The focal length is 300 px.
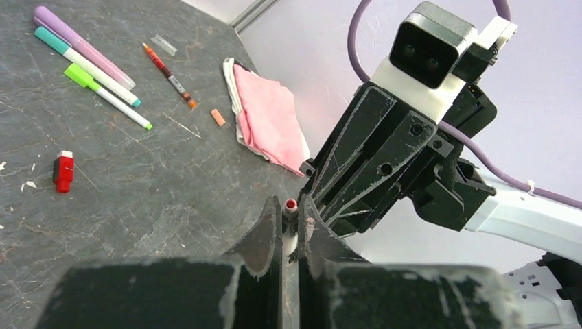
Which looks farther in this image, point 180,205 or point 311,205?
point 180,205

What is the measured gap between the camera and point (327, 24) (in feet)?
2.497

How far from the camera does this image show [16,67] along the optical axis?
291 mm

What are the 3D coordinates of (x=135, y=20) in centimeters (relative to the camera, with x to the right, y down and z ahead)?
(-25.9, -23.4, 47.5)

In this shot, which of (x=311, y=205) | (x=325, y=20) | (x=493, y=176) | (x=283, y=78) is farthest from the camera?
(x=283, y=78)

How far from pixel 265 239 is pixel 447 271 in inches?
2.48

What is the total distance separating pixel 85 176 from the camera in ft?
0.975

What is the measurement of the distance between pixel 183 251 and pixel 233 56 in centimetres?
52.4

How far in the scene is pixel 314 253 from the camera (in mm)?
79

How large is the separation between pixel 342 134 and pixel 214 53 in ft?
1.769

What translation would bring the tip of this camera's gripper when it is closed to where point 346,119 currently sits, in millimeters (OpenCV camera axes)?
(40, -53, 72)

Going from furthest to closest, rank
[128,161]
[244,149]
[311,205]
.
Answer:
1. [244,149]
2. [128,161]
3. [311,205]

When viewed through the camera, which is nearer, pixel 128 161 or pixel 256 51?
pixel 128 161

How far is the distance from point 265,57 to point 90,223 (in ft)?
2.209

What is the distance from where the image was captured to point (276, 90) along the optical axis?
0.717 meters

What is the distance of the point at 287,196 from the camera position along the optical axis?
0.620m

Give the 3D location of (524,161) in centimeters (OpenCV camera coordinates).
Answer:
(49.1, -0.9, 63.2)

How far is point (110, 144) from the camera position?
33.7 centimetres

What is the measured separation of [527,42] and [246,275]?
794mm

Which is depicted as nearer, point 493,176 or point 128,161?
point 493,176

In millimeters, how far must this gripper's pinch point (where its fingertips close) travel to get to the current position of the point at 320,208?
43

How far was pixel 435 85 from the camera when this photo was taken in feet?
0.640

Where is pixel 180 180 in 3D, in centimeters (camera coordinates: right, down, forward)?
(-15.6, 2.0, 39.9)

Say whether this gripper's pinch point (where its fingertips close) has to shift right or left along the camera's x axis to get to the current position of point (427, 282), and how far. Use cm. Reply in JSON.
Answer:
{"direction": "right", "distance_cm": 1.6}

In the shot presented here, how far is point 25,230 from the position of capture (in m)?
0.238

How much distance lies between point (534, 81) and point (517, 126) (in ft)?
0.310

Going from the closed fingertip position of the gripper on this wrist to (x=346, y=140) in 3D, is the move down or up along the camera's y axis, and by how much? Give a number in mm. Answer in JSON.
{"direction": "up", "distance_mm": 35}
